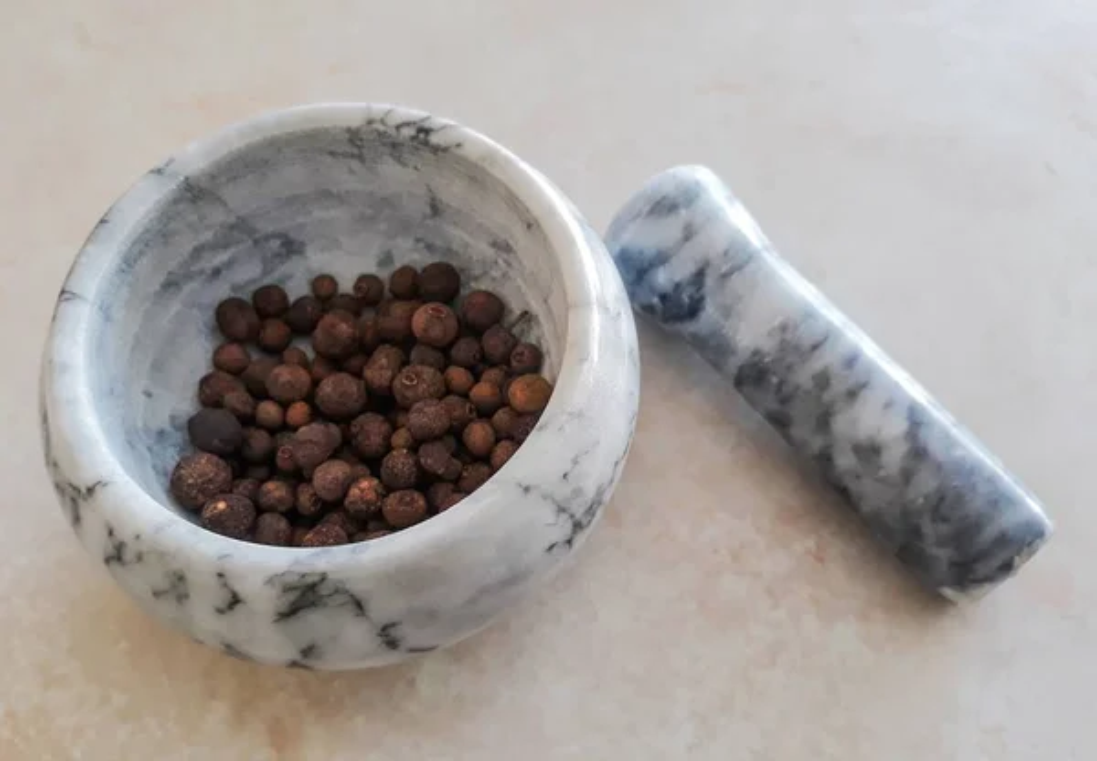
The marble pestle — how long is it (cm)? Roughly is fine. Leave out the unit.
9
What's the depth of the pile of peppercorns in this frame (cm)? Roughly is fine. Leave out the unit.
31
How long is the pile of peppercorns at its longest point (cm)? Roughly is fine. Leave out the unit.
7
